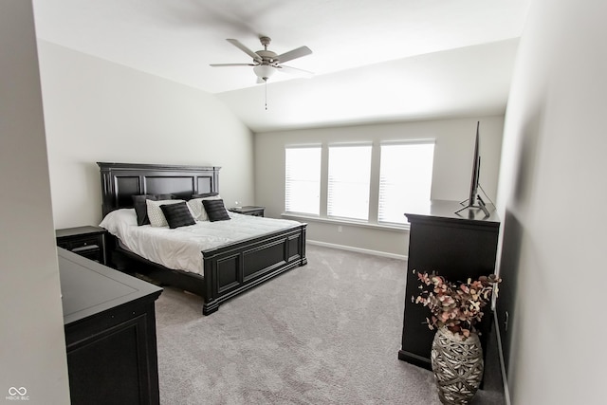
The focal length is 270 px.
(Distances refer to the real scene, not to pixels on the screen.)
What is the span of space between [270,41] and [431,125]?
9.77 feet

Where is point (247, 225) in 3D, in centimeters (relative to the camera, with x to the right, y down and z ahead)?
(-88, 36, 424)

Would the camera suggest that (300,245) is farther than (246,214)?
No

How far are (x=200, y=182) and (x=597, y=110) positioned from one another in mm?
5224

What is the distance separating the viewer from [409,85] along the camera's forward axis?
3854 mm

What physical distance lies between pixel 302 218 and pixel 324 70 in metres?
3.19

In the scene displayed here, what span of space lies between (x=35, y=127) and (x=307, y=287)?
3.29m

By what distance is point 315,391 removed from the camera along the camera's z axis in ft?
6.31

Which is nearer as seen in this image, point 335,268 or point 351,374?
point 351,374

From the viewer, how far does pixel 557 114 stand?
1.33m

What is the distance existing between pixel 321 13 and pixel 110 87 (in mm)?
3341

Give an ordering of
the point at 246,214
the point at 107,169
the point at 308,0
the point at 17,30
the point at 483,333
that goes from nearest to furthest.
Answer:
the point at 17,30, the point at 483,333, the point at 308,0, the point at 107,169, the point at 246,214

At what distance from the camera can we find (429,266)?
6.86 feet

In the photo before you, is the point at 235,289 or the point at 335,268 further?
the point at 335,268

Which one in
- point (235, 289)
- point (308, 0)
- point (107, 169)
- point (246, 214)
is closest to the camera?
point (308, 0)

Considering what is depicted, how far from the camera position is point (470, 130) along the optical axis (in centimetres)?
425

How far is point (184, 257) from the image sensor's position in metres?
3.15

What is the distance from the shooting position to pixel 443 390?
1.77m

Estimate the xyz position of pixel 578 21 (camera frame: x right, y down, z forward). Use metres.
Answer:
(1.16, -0.76, 1.14)

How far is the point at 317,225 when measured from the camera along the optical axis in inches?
232

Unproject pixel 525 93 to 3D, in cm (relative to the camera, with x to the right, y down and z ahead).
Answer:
(187, -92, 228)

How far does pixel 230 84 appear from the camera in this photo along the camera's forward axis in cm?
462

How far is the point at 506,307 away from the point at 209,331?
2.62 meters
